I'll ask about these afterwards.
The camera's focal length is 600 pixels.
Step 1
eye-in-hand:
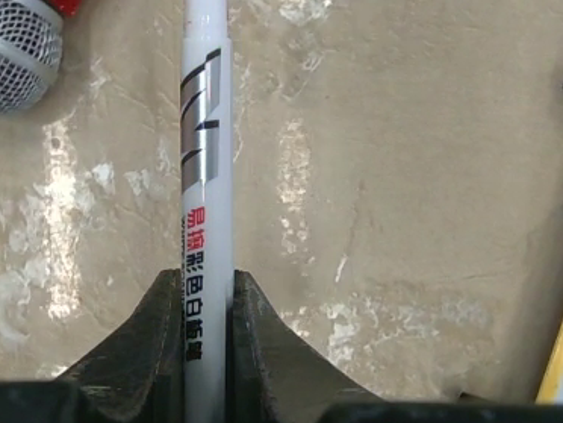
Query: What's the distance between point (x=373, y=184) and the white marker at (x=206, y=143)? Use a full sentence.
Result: The estimated distance from the white marker at (x=206, y=143) to point (x=373, y=184) is 166 mm.
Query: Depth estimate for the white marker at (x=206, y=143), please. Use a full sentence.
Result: From the viewpoint of this photo, the white marker at (x=206, y=143) is 110 mm away.
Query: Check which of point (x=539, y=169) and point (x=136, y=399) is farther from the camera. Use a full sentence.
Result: Of point (x=539, y=169) and point (x=136, y=399), the one sitting further away is point (x=539, y=169).
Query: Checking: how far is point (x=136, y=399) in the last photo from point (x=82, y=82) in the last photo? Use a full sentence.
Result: Between point (x=136, y=399) in the last photo and point (x=82, y=82) in the last photo, the distance is 205 mm.
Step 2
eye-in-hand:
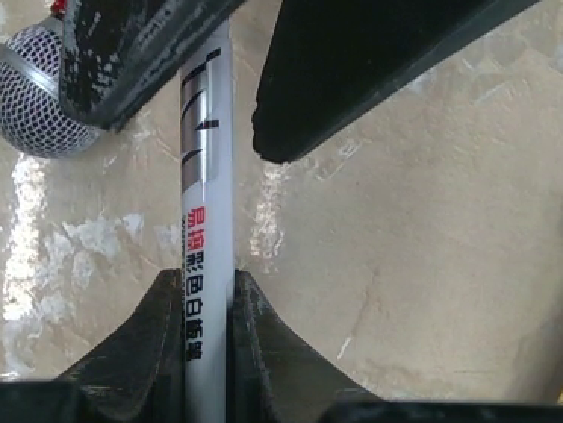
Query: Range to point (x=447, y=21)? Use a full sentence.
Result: From the lens, point (x=447, y=21) is about 107 mm away.
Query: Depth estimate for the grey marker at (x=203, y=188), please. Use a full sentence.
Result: The camera is separated from the grey marker at (x=203, y=188) by 110 mm.
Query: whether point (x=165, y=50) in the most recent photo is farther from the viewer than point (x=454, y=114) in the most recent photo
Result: Nope
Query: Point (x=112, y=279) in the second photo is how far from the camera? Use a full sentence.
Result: Point (x=112, y=279) in the second photo lies at roughly 259 mm from the camera.
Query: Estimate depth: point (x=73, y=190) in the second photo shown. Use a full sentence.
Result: As far as I can tell, point (x=73, y=190) in the second photo shown is 253 mm from the camera.
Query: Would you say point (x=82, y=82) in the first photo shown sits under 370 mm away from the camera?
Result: Yep
